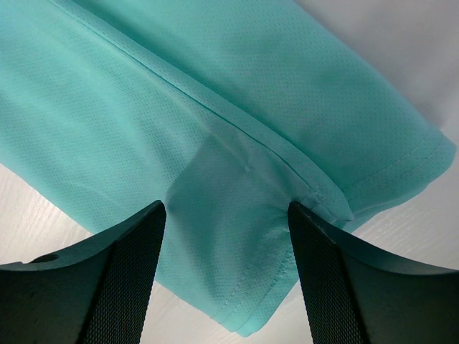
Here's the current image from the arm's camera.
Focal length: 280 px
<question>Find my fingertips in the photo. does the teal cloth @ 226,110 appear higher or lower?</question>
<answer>In the photo, the teal cloth @ 226,110 appears higher than the fingertips.</answer>
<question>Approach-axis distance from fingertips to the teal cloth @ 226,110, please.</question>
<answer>27 millimeters more.</answer>
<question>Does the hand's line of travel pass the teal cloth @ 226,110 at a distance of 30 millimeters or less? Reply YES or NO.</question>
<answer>NO</answer>
